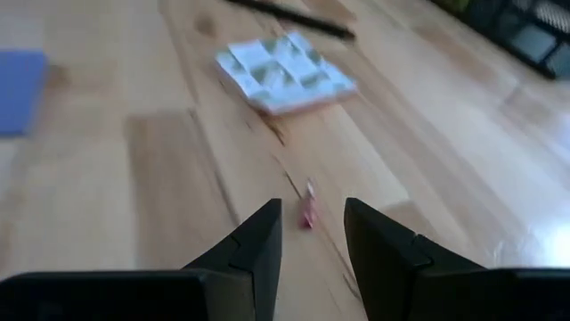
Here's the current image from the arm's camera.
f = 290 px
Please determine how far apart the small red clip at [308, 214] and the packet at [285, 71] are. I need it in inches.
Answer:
4.4 in
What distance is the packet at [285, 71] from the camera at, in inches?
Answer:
8.1 in
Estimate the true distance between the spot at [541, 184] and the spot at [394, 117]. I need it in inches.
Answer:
3.7 in
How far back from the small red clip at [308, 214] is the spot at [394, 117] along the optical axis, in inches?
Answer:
2.3 in
